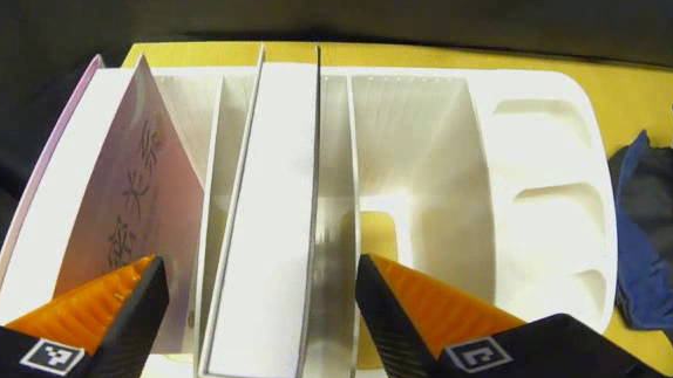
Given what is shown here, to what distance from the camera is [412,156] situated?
34.4cm

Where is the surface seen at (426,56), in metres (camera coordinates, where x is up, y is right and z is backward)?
(0.224, 0.148, -0.541)

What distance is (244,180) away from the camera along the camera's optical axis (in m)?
0.14

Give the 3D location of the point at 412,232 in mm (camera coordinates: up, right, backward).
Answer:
(-52, 77, -377)

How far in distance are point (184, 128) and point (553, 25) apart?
1.688ft

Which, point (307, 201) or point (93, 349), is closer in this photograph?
point (93, 349)

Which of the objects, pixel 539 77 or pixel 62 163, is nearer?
pixel 62 163

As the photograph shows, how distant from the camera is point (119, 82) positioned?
15.4cm

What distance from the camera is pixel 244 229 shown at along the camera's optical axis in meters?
0.13

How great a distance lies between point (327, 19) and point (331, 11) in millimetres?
19

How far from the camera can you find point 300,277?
11.8cm

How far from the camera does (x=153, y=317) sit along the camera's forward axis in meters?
0.13

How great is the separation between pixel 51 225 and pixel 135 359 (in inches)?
2.65

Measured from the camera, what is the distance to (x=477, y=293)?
227 mm

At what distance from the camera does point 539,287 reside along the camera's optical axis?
21.2 centimetres

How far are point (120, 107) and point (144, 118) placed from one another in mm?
26

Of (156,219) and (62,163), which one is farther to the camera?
(156,219)

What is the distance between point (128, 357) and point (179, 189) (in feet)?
0.55

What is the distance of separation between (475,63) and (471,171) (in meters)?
0.38

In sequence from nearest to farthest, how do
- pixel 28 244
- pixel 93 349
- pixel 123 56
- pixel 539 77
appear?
pixel 93 349 < pixel 28 244 < pixel 539 77 < pixel 123 56

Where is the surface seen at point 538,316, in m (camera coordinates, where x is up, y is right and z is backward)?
(-0.101, 0.133, -0.206)

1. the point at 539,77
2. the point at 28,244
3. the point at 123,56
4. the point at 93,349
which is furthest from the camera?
the point at 123,56

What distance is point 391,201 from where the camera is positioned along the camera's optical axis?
0.41 metres
